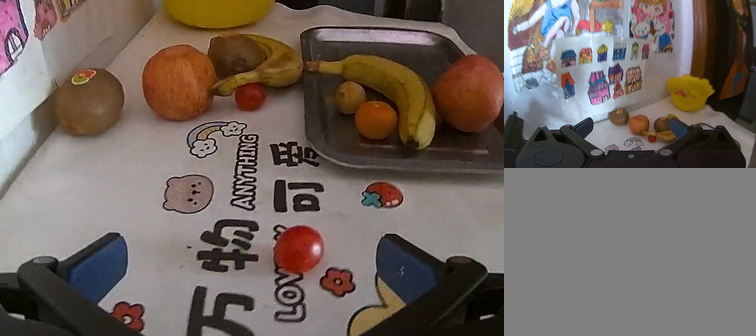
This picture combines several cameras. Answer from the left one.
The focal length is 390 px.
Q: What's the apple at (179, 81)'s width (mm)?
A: roughly 61 millimetres
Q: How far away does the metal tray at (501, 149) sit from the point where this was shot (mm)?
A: roughly 282 millimetres
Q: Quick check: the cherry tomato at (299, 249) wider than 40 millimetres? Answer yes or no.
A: no
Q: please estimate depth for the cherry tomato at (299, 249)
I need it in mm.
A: roughly 186 millimetres
